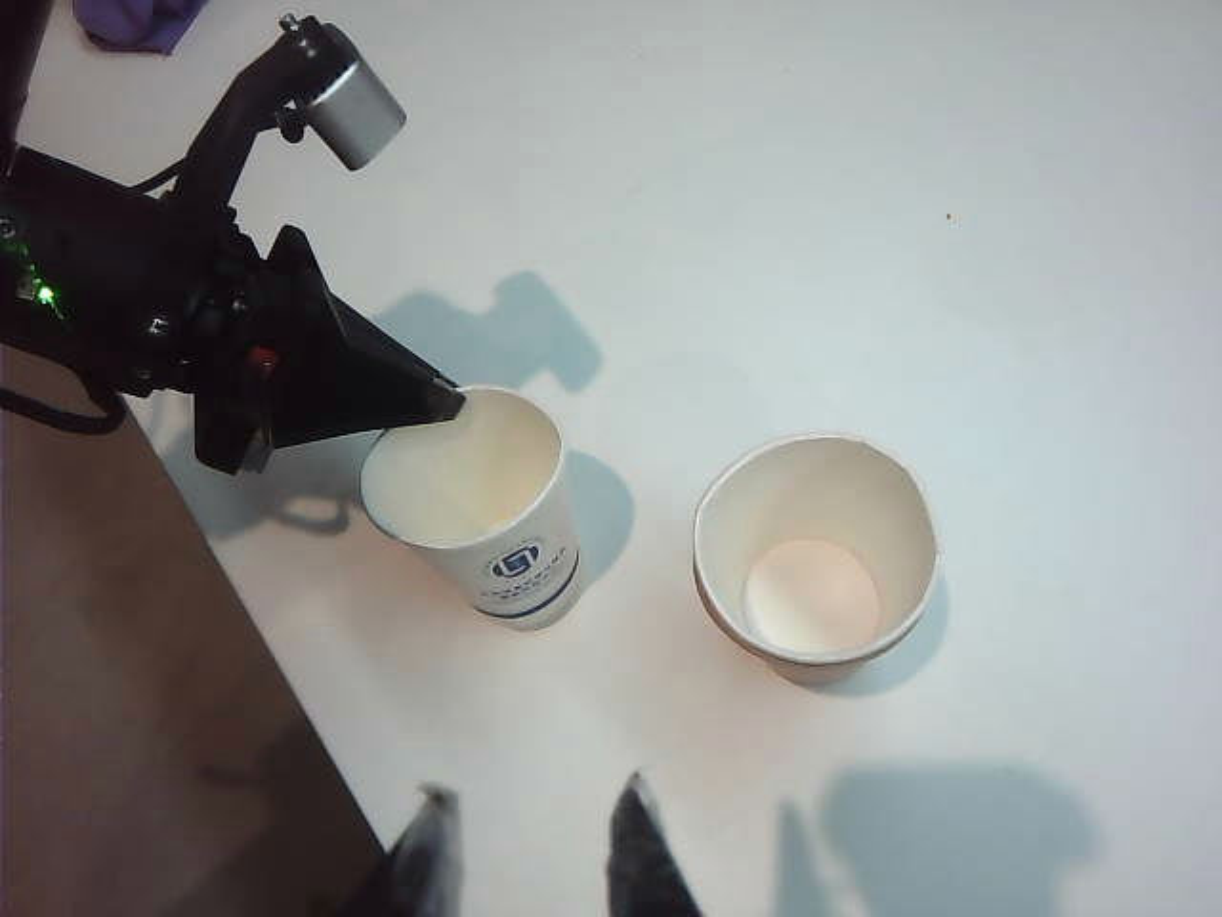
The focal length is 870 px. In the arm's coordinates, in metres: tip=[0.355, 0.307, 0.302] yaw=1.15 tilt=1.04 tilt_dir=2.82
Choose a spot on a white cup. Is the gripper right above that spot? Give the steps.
White cup: pixel (480, 505)
Where the gripper would land: (720, 876)
Offset right in the image ~ -0.090 m
Offset up in the image ~ 0.134 m
Image right, in the arm's axes = (cos(yaw), sin(yaw)) = (cos(1.15), sin(1.15)) = (0.408, 0.913)
Image up, in the arm's axes = (-sin(yaw), cos(yaw)) = (-0.913, 0.408)
Move = offset right * image right + offset up * image up = -0.090 * (0.408, 0.913) + 0.134 * (-0.913, 0.408) = (-0.159, -0.027) m
Goal = tip + move = (0.355, 0.307) + (-0.159, -0.027) = (0.196, 0.280) m
Distance to move = sqrt((-0.159)**2 + (-0.027)**2) = 0.161 m
Lined up (within 0.02 m)? 0.161 >= 0.02, so no
